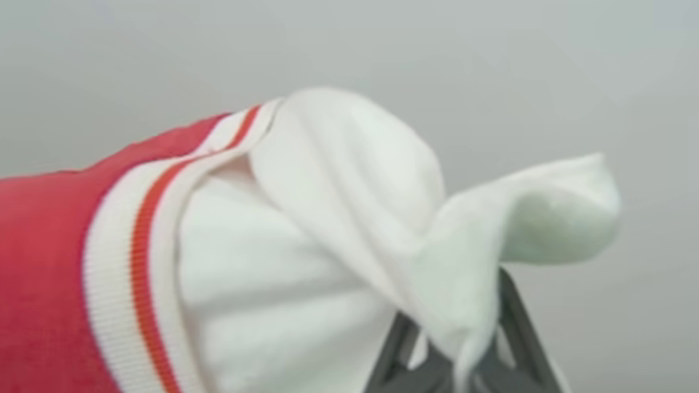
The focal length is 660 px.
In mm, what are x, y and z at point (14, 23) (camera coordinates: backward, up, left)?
(-479, 115, 222)

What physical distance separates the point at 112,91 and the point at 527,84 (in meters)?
0.287

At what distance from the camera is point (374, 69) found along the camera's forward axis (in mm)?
444

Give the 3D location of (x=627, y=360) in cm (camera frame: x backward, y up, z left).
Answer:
(-52.5, -14.0, -23.8)

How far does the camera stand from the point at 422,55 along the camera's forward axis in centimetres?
43.4

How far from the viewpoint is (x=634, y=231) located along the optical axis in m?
0.463

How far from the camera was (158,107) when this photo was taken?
48.8cm

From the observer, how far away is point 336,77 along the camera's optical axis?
0.451 m

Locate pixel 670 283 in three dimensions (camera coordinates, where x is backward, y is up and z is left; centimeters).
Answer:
(-47.9, -6.7, -25.2)

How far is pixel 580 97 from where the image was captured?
42.6 centimetres

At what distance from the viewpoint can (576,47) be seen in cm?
41.0

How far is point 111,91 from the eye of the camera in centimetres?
48.9

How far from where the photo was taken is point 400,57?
437 millimetres
